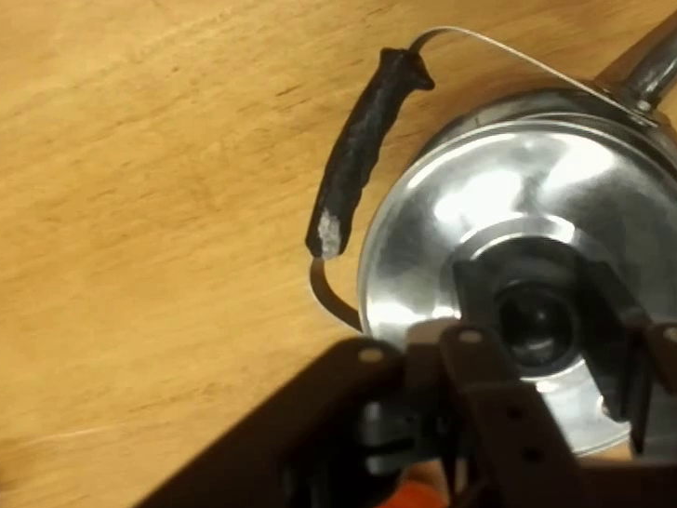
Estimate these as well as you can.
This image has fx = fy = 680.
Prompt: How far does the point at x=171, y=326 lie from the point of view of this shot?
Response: around 13.1 inches

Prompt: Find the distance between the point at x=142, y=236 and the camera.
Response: around 12.6 inches

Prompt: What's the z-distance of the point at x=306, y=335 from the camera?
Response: around 12.6 inches

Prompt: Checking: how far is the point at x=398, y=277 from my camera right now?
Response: around 7.3 inches

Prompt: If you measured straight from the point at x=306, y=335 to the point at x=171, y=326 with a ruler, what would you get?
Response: around 2.5 inches

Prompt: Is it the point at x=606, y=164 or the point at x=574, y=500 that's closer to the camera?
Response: the point at x=574, y=500

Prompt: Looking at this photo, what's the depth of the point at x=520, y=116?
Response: around 6.9 inches

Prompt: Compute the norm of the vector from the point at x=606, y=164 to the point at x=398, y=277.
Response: around 2.4 inches

